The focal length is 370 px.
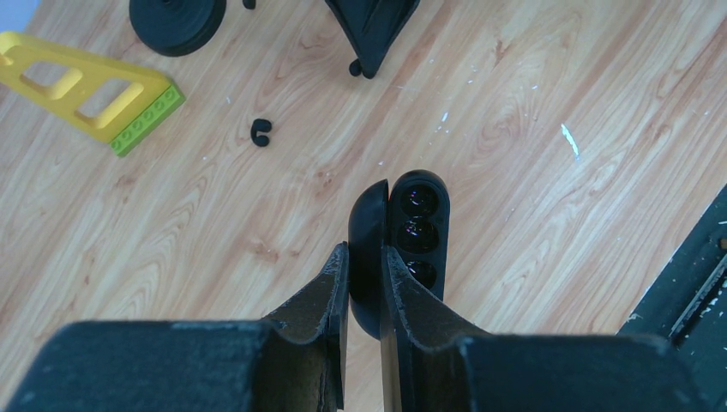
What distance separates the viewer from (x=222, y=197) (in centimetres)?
37.1

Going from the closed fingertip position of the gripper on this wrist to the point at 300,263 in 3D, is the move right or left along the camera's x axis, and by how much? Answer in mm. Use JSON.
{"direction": "left", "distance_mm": 64}

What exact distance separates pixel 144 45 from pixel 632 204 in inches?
19.88

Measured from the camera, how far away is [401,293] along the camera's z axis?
3.74 inches

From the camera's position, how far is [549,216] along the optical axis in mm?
306

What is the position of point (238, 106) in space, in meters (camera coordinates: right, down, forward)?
(-0.134, -0.105, 0.376)

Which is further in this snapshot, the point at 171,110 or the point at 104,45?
the point at 104,45

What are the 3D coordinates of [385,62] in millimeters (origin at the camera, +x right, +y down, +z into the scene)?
(14, -138, 347)

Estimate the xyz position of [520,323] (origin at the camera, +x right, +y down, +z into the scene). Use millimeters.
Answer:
(124, 93, 303)

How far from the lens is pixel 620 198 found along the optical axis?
29.6 centimetres

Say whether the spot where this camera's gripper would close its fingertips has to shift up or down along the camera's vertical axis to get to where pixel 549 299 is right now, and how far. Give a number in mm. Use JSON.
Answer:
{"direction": "down", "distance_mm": 56}

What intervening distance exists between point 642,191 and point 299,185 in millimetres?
291

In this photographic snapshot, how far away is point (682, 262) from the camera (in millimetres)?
294

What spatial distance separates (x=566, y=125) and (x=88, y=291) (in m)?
0.501

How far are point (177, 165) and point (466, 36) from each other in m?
0.312

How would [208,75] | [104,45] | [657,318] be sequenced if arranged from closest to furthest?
[657,318]
[208,75]
[104,45]

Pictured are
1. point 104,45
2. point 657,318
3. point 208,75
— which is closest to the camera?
point 657,318

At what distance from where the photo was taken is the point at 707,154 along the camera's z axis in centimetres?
28.5

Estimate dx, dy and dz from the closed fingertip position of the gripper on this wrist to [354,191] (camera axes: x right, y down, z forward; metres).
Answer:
(-0.013, -0.034, 0.193)

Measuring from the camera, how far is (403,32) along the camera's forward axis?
346 mm

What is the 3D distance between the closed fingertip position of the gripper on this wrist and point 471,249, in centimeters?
19.0

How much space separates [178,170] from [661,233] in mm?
442

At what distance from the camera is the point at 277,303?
13.75 inches

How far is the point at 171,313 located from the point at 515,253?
1.101ft

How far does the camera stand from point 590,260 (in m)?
0.296

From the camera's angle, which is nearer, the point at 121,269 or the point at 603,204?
the point at 603,204

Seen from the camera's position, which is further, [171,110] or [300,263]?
[171,110]
